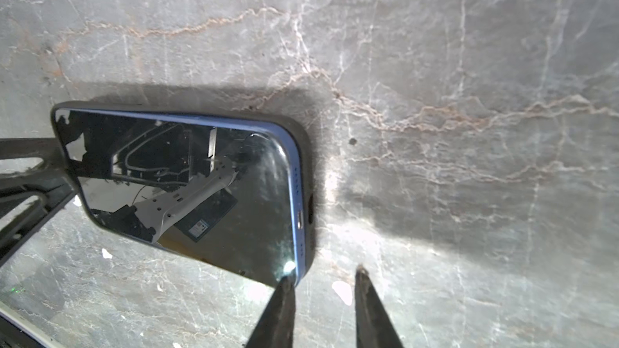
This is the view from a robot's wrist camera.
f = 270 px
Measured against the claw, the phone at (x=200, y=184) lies left.
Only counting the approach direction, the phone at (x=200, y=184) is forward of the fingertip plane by 3.5 cm.
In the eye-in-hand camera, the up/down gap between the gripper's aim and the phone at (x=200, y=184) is 1.9 cm up.
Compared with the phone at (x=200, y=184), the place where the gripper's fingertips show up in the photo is lower.
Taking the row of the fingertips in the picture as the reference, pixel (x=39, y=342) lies below it.
